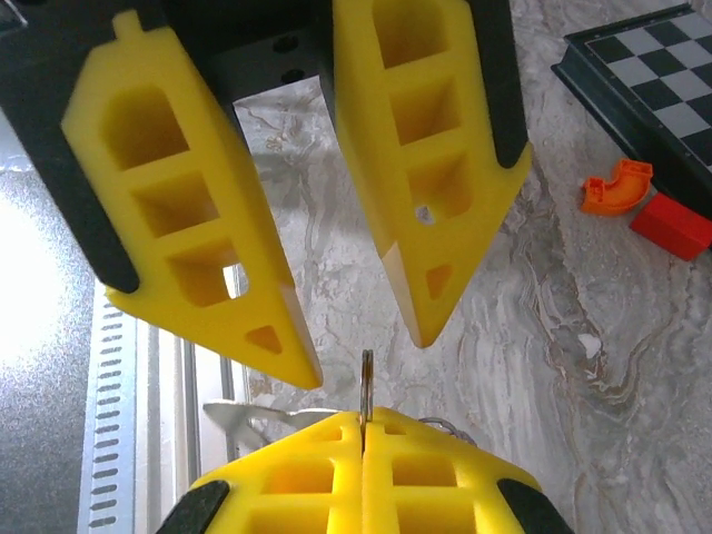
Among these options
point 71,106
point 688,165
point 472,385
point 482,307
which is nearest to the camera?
point 71,106

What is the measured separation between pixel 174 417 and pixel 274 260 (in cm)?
32.1

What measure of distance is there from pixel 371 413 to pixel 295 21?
0.281 feet

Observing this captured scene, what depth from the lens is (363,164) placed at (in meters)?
0.08

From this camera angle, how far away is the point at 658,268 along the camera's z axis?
406 mm

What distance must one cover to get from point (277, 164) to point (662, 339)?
402mm

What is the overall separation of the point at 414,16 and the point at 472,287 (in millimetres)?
348

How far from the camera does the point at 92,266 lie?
6.9 centimetres

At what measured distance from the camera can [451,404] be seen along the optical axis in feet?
1.15

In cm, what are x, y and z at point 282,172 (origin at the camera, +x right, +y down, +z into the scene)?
(-8.0, -10.0, 46.1)

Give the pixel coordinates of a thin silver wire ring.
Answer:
[366,385]

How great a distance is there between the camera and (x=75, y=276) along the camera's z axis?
405 millimetres

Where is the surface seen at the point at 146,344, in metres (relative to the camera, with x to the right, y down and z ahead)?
(-0.183, 0.066, 0.374)

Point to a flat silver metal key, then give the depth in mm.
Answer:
(239, 417), 344 mm

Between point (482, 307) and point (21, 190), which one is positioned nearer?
point (482, 307)

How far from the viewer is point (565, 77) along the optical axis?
52.2 centimetres

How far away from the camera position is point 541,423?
34.2 centimetres

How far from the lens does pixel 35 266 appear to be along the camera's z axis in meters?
0.41

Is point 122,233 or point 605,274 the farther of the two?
point 605,274
